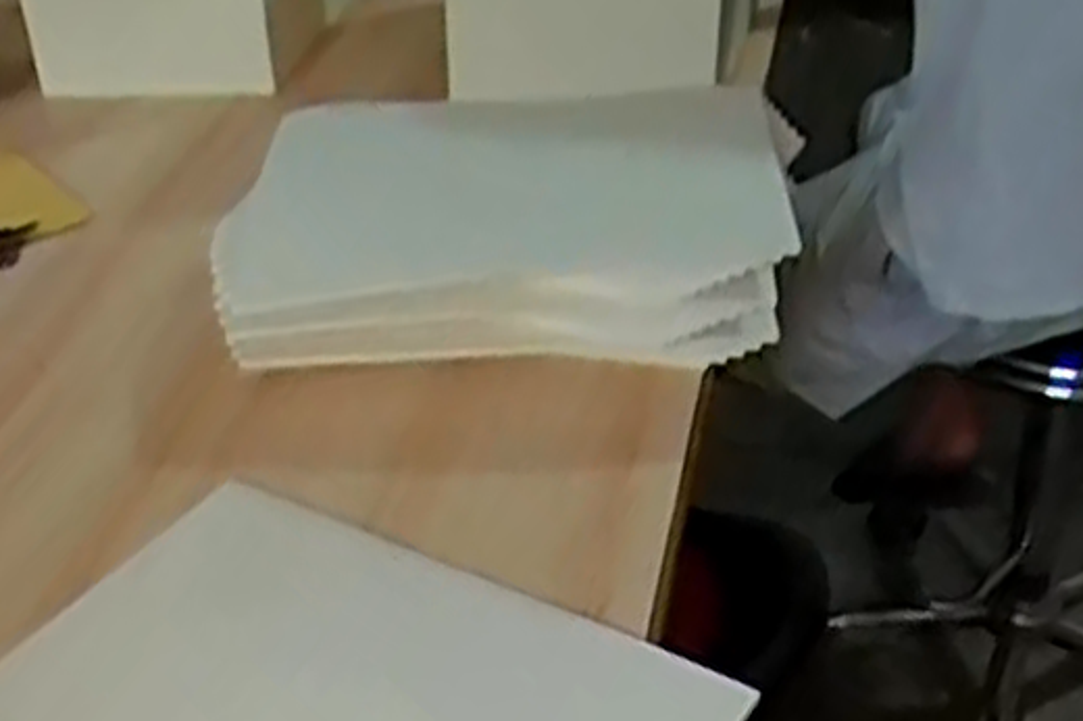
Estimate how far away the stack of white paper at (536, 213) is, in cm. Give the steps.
Endpoints: (216, 228), (797, 228)
Real span ~ 38.1 cm
Span in the image = 797 - 216 = 581 px
Focal length ~ 1420 px
Depth = focal length * real span / span in the image = 1420 * 38.1 / 581 = 93.1 cm
